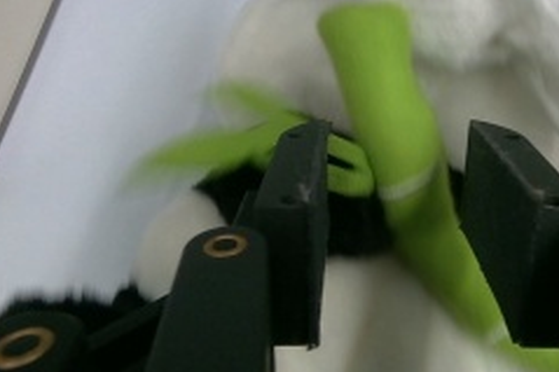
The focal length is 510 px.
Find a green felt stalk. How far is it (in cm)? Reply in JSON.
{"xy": [366, 31], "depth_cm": 8.7}
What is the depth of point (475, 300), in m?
0.096
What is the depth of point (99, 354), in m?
0.061
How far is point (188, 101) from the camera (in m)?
0.244
